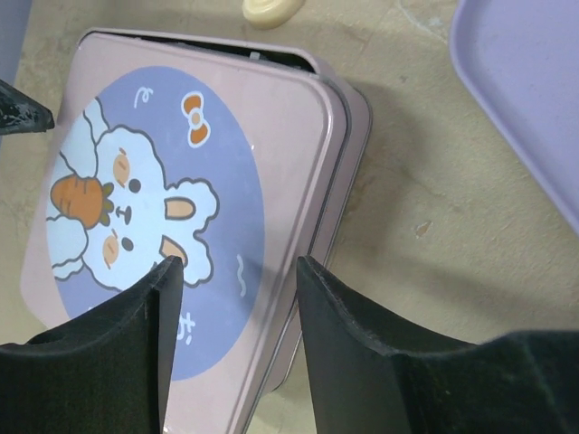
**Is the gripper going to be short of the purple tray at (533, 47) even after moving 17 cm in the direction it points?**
No.

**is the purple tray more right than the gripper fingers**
Yes.

